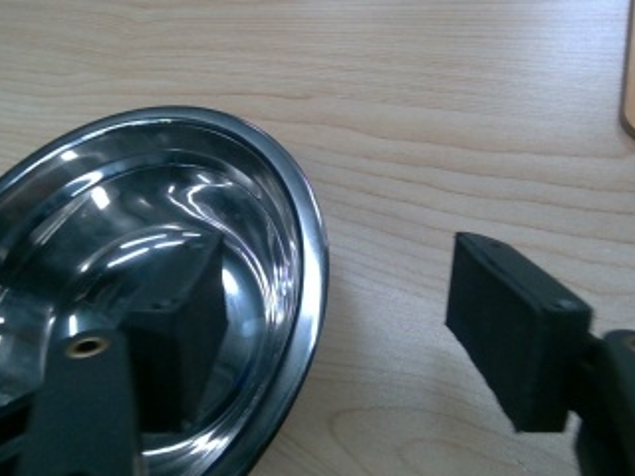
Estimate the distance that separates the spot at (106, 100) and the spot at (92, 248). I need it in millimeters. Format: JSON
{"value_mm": 110}
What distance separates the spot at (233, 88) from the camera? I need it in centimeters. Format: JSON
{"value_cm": 22}
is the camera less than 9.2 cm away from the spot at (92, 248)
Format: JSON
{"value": false}
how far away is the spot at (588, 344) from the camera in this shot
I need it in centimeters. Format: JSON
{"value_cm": 7}
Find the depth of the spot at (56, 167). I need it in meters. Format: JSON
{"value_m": 0.16}
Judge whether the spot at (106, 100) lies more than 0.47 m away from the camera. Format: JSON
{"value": false}
